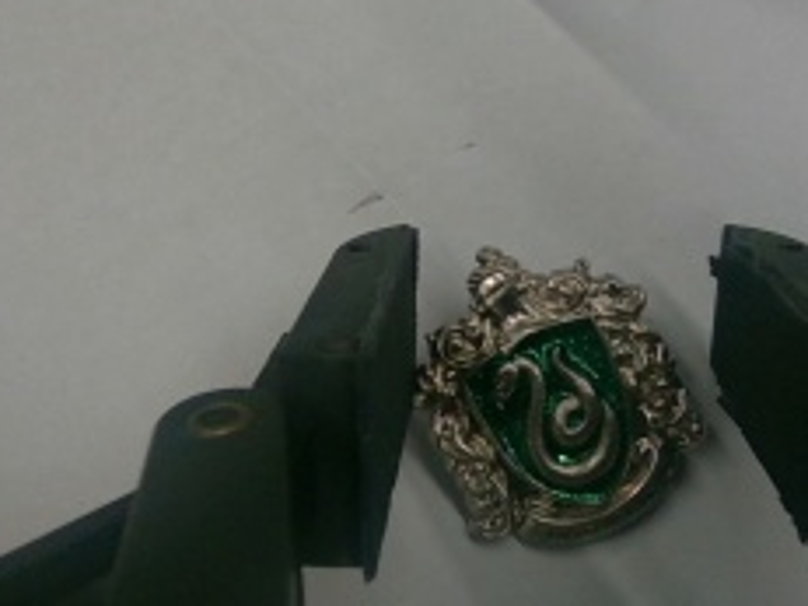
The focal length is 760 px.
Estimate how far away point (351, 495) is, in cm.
6.5
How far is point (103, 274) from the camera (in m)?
0.12
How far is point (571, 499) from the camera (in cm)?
9.1
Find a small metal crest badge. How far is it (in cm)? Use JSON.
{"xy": [564, 415], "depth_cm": 9.1}
